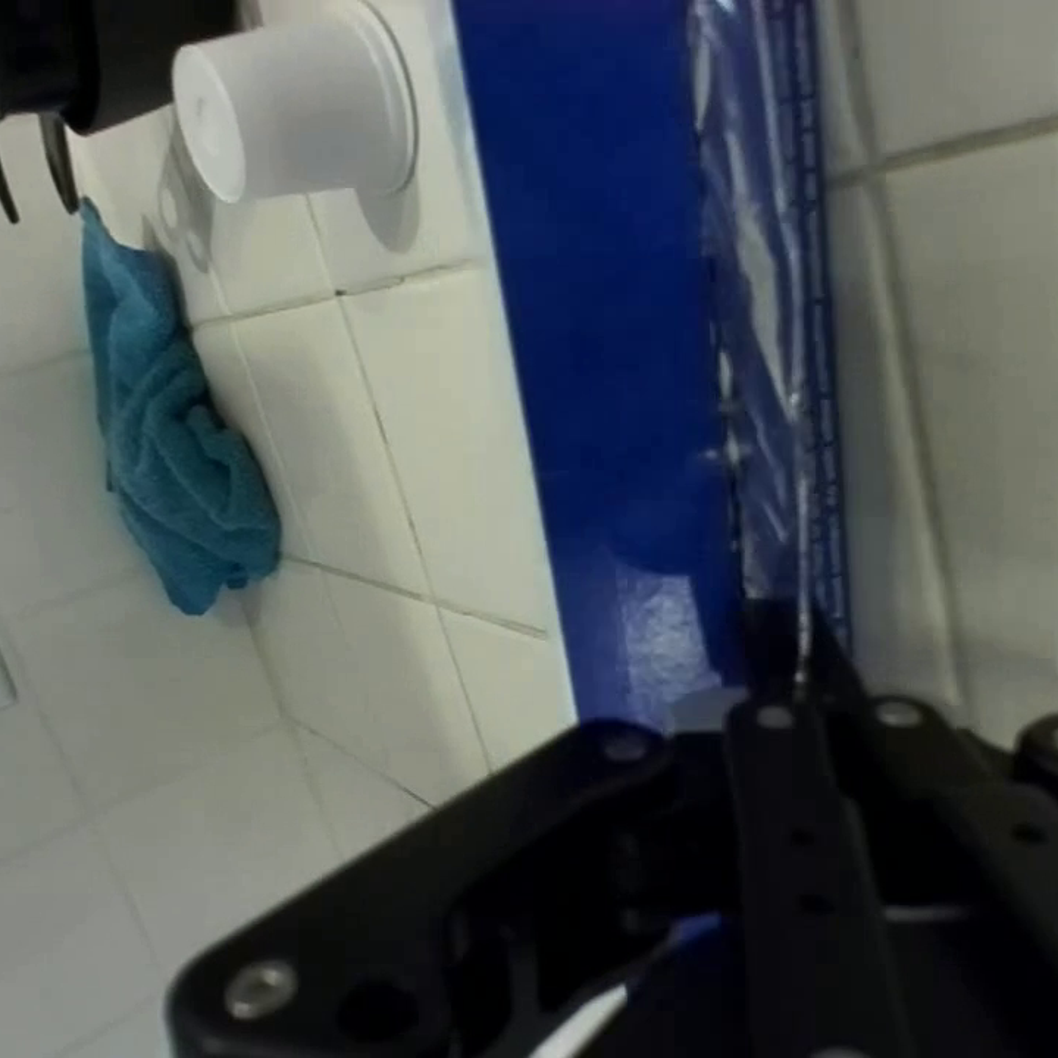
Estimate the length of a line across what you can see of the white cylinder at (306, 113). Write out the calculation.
Physical size ≈ 6.0 cm
Edges: (188, 149), (408, 83)
Size in the image = √((408 - 188)² + (149 - 83)²) = 230 px
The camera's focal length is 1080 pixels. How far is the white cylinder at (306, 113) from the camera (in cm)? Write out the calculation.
Distance from the camera = focal length · physical size / size in the image = 1080 · 6.0 / 230 = 28.2 cm
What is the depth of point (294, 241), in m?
0.377
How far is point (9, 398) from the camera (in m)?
0.543
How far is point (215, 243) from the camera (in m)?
0.438
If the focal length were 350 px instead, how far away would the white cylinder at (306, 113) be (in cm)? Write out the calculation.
Distance from the camera = focal length · physical size / size in the image = 350 · 6.0 / 230 = 9.1 cm
